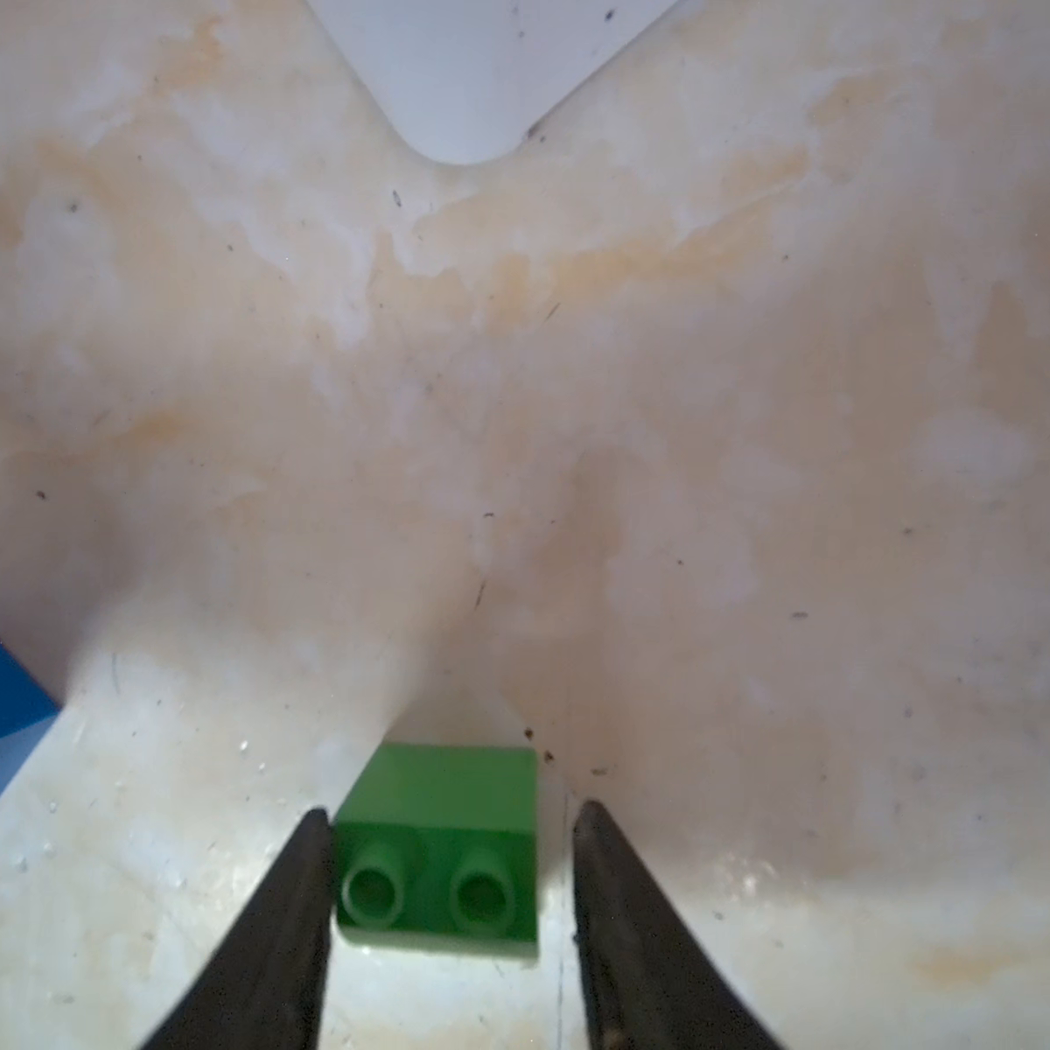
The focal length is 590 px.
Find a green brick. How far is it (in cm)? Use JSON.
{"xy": [432, 822], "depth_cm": 8.8}
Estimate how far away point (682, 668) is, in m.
0.110
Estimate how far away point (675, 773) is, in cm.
11.1
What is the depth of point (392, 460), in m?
0.118
